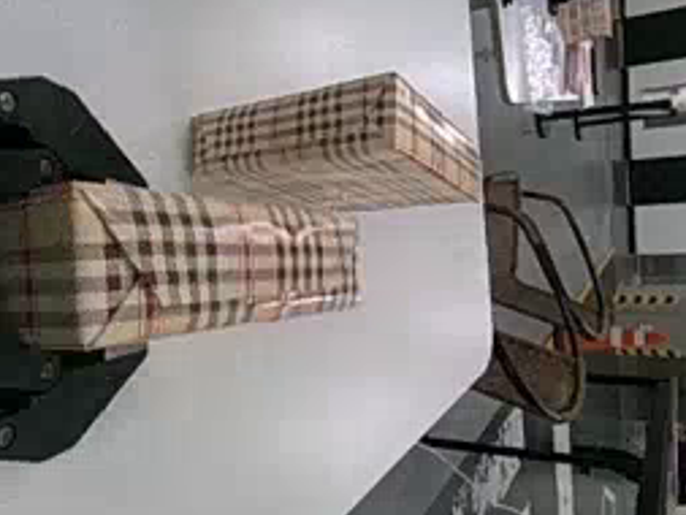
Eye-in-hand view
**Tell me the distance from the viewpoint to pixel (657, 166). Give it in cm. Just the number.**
887.2

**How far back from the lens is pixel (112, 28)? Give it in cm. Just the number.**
25.3

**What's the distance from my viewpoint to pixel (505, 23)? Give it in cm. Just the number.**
110.5

